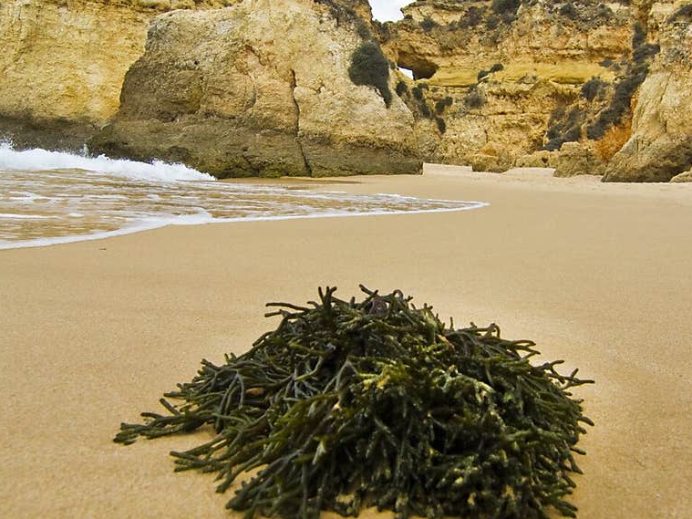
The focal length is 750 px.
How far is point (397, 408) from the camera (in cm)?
52.1
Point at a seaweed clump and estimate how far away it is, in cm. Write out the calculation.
Position in the image: (380, 420)
Endpoints: (122, 424), (582, 431)
Span in the image = sqrt((582 - 122)^2 + (431 - 424)^2) = 460 px
True span: about 32.0 cm
Depth = focal length * true span / span in the image = 750 * 32.0 / 460 = 52.2 cm
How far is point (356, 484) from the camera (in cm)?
51.8
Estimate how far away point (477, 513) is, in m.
0.506
